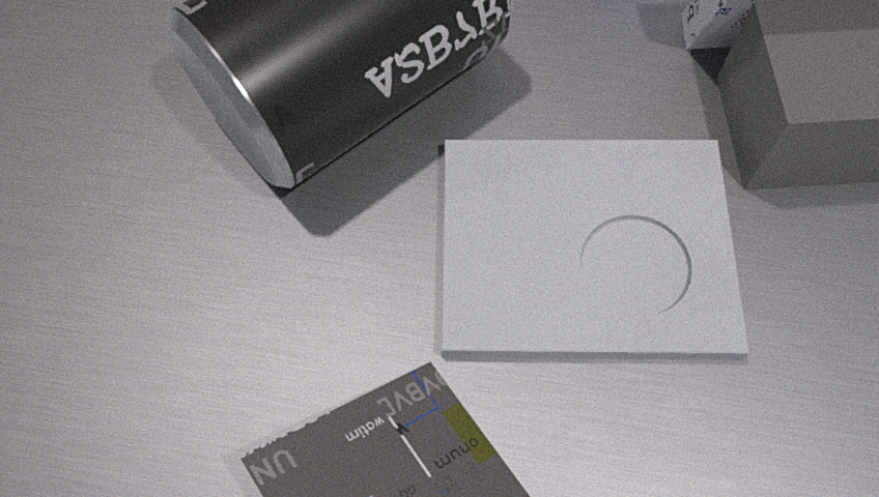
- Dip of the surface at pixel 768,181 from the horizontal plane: 90°
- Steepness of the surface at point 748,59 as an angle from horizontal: 90°
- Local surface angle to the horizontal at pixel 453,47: 80°
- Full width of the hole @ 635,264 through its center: 4.0 centimeters
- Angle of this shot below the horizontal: 66°
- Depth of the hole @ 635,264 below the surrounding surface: 0.3 centimeters
